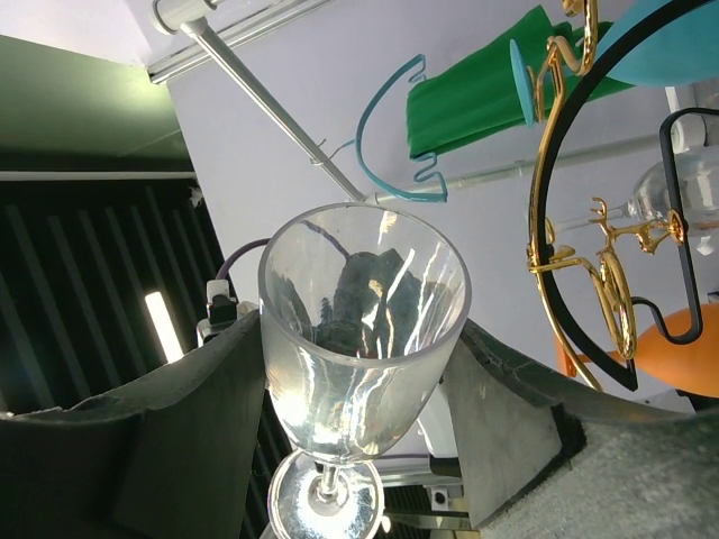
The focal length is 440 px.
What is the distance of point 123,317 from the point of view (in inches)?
78.69

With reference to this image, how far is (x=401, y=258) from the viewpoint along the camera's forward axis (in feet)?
0.473

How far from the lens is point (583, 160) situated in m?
0.737

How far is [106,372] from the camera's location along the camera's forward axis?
1.881 meters

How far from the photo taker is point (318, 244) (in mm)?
140

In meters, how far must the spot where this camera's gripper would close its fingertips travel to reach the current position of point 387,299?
0.014

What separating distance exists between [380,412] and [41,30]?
0.867 metres

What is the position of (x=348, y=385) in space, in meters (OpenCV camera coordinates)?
(-0.003, 0.028, 0.106)

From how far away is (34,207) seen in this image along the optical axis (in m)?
1.725

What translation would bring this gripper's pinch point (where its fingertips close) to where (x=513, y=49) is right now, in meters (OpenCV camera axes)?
(0.123, -0.190, 0.192)

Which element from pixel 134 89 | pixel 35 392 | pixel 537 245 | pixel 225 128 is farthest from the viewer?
pixel 35 392

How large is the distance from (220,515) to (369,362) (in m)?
0.045

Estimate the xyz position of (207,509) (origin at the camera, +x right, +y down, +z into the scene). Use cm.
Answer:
(-2.9, 4.6, 8.4)

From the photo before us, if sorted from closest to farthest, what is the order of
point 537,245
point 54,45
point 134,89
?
point 537,245 < point 54,45 < point 134,89

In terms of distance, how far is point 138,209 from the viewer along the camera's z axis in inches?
86.99

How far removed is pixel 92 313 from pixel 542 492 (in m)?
2.139

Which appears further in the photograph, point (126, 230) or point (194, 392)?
point (126, 230)

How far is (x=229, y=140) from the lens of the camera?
0.928m

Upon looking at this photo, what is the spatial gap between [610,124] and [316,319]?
0.767m

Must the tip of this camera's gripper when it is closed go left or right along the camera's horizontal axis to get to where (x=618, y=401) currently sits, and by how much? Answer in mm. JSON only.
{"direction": "right", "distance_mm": 46}

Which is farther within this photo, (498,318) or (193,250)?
(193,250)

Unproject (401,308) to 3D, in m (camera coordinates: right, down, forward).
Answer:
(0.014, 0.013, 0.150)

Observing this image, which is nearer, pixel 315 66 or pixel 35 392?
pixel 315 66

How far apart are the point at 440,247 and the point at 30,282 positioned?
1.988 metres

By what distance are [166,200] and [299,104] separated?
1.770 m

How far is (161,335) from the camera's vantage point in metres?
2.190

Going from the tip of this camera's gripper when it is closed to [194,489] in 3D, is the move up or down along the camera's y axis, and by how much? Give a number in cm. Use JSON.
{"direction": "down", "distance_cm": 2.2}
